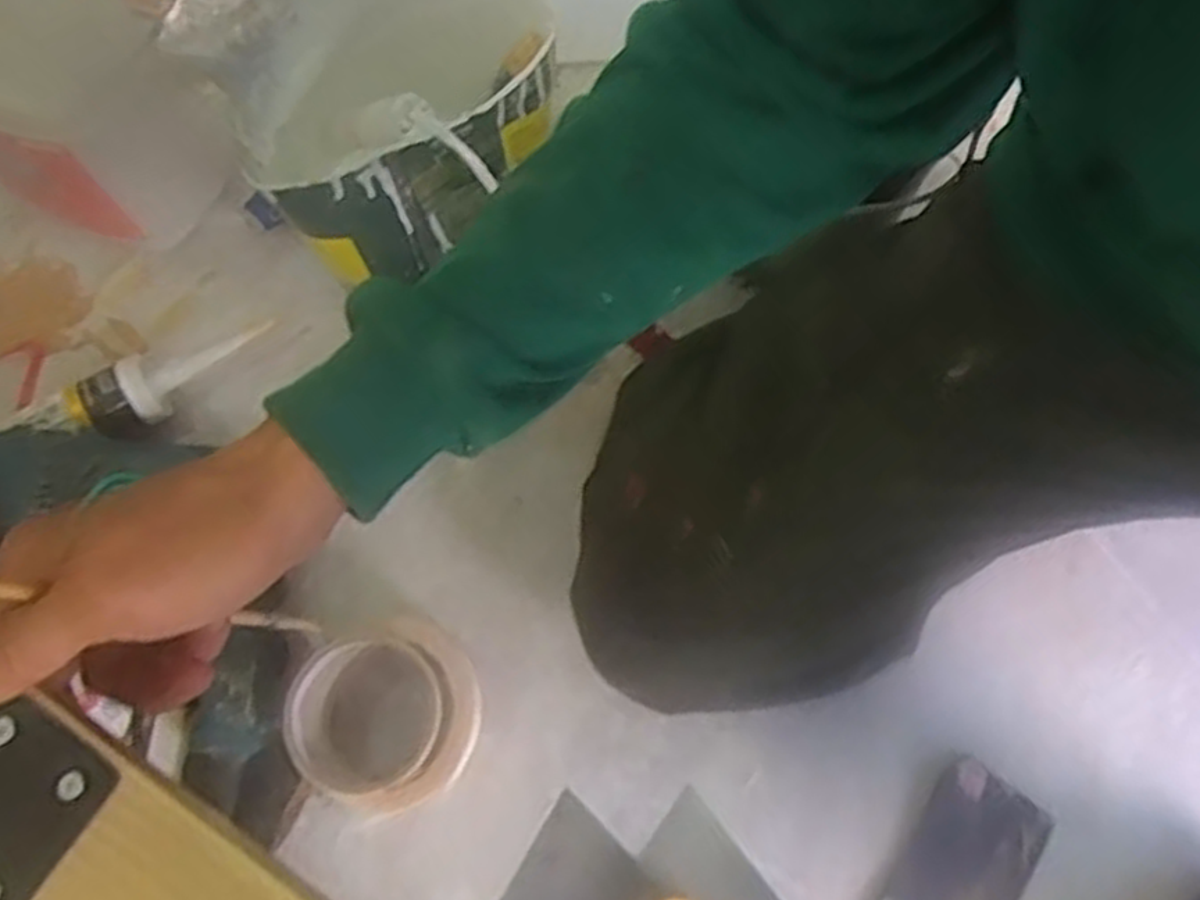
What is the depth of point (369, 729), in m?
0.568
